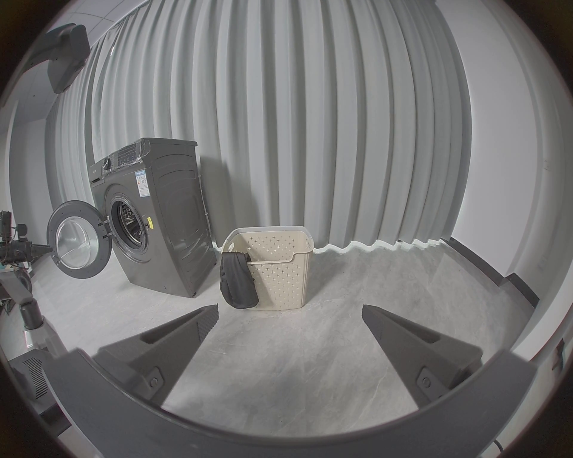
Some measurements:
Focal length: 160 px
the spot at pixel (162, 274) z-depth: 683 mm
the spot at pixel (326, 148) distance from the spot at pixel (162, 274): 1231 mm
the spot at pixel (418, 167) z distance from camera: 913 mm
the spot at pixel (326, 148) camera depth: 914 mm
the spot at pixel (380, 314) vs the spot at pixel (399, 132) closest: the spot at pixel (380, 314)
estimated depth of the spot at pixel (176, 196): 658 mm
